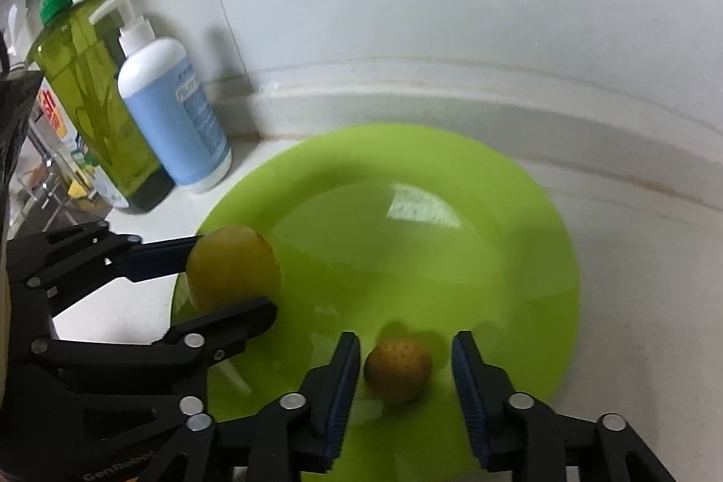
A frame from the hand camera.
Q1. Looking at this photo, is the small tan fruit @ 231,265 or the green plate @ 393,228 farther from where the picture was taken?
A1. the green plate

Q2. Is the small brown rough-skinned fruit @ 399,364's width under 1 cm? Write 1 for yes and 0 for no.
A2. 0

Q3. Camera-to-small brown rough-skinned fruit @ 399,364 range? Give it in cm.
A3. about 11.5 cm

